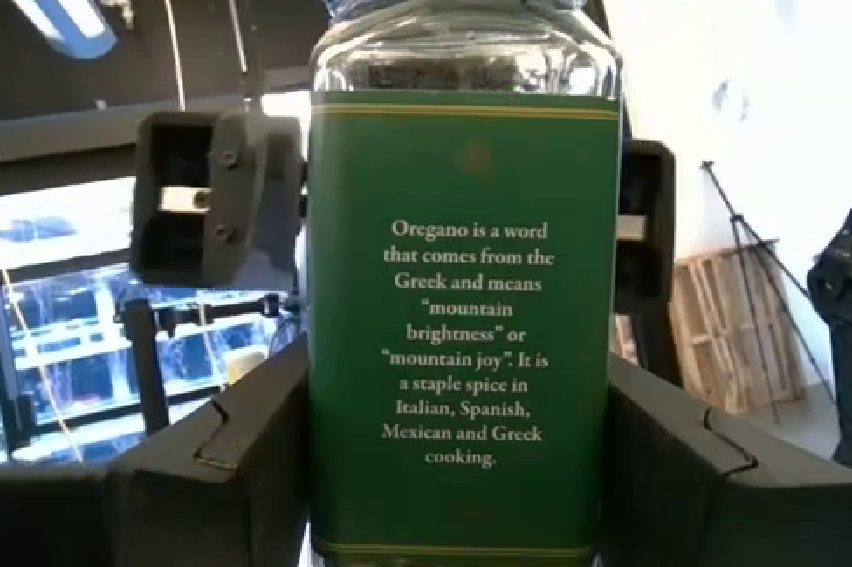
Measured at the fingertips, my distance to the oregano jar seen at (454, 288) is three centimetres.
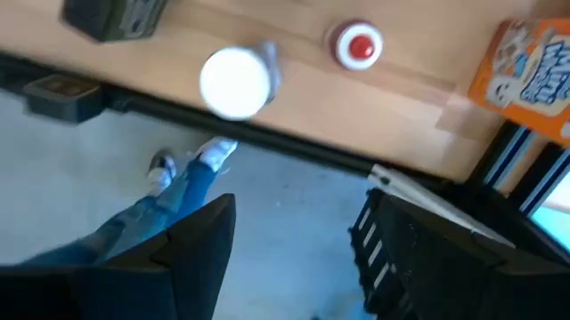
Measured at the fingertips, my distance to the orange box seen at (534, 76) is twenty-two centimetres.
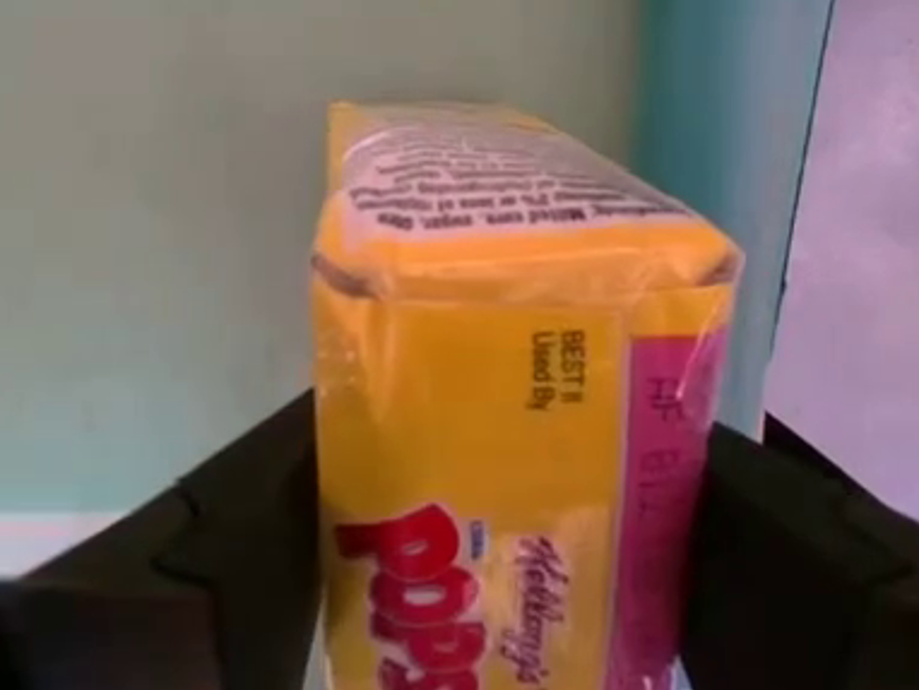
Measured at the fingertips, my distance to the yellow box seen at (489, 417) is four centimetres.
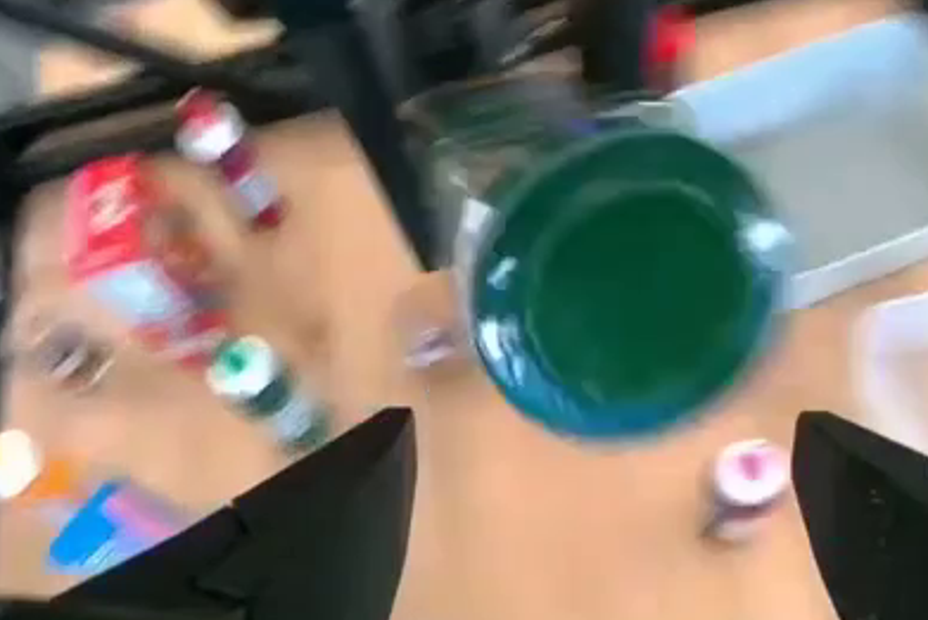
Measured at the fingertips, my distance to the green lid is two centimetres.
